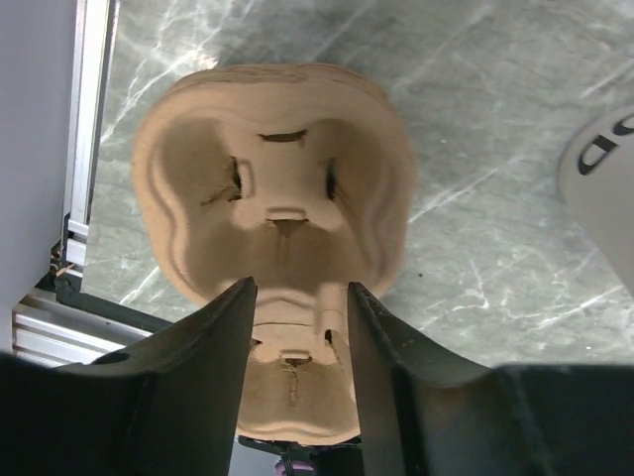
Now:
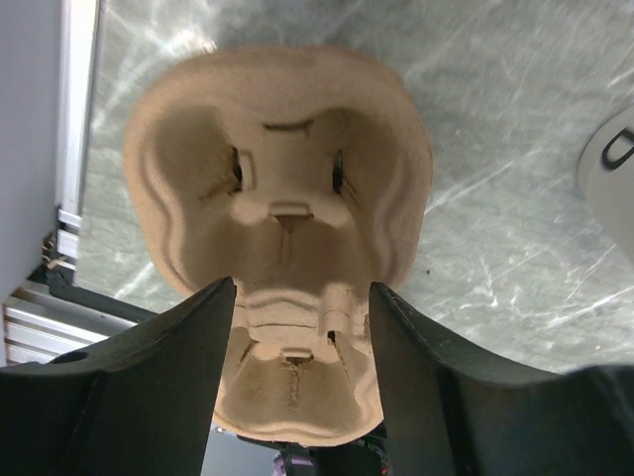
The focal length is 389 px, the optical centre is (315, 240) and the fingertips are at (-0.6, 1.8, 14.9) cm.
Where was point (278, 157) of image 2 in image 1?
[275, 165]
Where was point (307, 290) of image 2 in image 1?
[303, 289]
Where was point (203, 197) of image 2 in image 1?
[205, 203]
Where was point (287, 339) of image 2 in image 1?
[285, 338]
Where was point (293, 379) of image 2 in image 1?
[292, 380]
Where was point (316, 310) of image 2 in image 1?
[312, 309]
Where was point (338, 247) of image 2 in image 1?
[331, 249]
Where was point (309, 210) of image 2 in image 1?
[304, 215]
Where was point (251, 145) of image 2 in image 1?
[249, 155]
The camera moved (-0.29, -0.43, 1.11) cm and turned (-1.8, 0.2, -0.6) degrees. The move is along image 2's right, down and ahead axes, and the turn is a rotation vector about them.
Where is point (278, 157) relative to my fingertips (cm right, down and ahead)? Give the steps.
Same point in image 1: (275, 165)
Lens distortion: small
Without the rotation = (275, 165) rotated by (1.8, -0.2, 0.6) degrees = (274, 152)
Shift in y = 152 − 157 = -5 px, too small to triangulate
Estimated depth ≈ 17.1 cm
Right of the camera = (x − centre x) × depth / focal length = (278 − 315) × 17.1 / 389 = -1.6 cm
Down from the camera = (y − centre y) × depth / focal length = (157 − 240) × 17.1 / 389 = -3.6 cm
From the fingertips = (right, down, depth) − fingertips = (-1.6, -3.6, 17.1) − (-0.6, 1.8, 14.9) = (-1.0, -5.4, 2.2) cm
Between the fingers? no
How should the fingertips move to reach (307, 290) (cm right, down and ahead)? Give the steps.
Same point in image 1: (303, 289)
Lens distortion: small
Without the rotation = (303, 289) rotated by (1.8, -0.2, 0.6) degrees = (301, 277)
Shift in y = 277 − 290 = -13 px
Pixels from centre = 277 − 240 = 37 px
Depth = (focal length × move down − pixels from centre × move ahead) / shift = (389 × (-0.43) − 37 × 1.11) / (-13) = (-167.27 − 41.07) / (-13) = -208.34 / (-13) = 16.0 cm
Right of the camera = (x − centre x) × depth / focal length = (307 − 315) × 16.0 / 389 = -0.3 cm
Down from the camera = (y − centre y) × depth / focal length = (290 − 240) × 16.0 / 389 = 2.1 cm
From the fingertips = (right, down, depth) − fingertips = (-0.3, 2.1, 16.0) − (-0.6, 1.8, 14.9) = (0.3, 0.3, 1.1) cm
Between the fingers? yes
